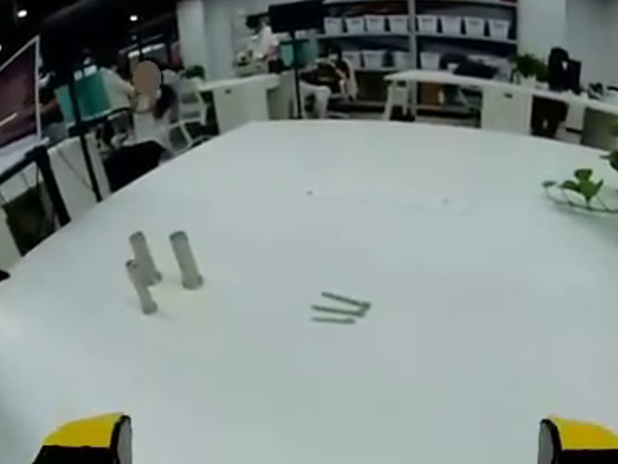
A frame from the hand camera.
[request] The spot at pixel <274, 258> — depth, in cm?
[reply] The depth is 43.0 centimetres.
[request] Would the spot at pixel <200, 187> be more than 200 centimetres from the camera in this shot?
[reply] No.
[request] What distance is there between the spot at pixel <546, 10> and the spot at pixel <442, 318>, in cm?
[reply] Close to 554.9 centimetres.
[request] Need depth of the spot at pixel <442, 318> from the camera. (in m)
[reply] I'd say 0.310 metres.
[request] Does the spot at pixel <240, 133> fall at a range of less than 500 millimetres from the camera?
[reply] No.
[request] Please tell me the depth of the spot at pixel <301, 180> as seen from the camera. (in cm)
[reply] It's roughly 65.6 centimetres from the lens.
